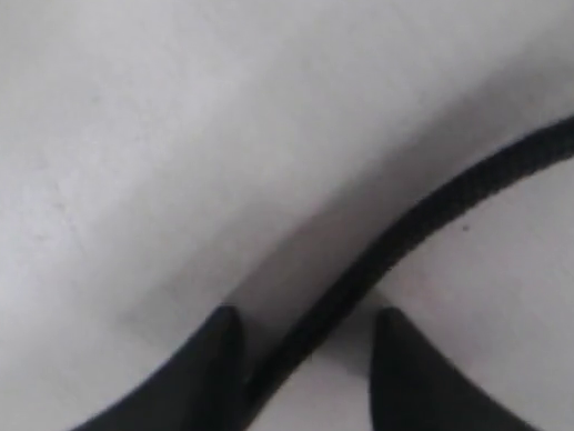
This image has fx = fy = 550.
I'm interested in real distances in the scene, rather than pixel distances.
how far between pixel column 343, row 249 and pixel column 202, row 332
about 3.4 centimeters

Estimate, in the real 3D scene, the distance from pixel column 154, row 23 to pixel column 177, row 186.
about 3.1 centimeters

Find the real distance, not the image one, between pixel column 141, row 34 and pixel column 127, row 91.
about 1.1 centimeters

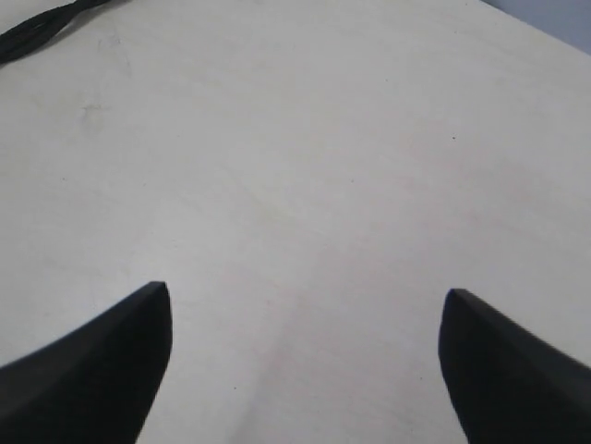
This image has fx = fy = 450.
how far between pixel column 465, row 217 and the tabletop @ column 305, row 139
about 12.8 centimeters

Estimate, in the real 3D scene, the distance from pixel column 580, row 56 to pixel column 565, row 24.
about 3.7 centimeters

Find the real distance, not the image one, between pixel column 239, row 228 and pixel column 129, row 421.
about 21.6 centimeters

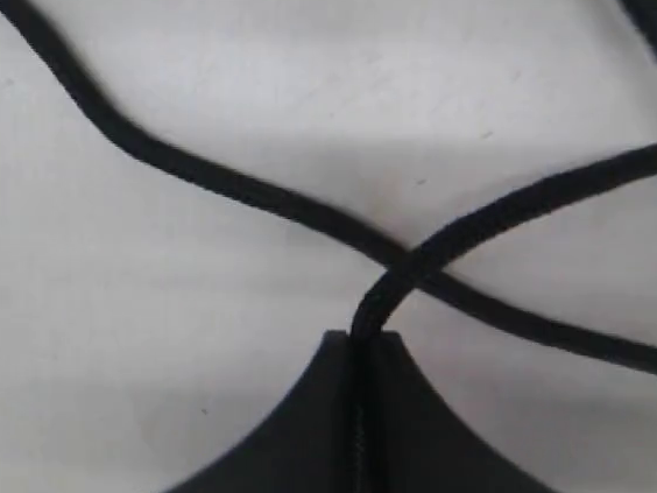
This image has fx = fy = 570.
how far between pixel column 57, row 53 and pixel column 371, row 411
about 11.6 centimeters

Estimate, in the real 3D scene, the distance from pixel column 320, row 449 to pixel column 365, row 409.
about 3.4 centimeters

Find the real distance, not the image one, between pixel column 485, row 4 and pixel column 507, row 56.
about 1.3 centimeters

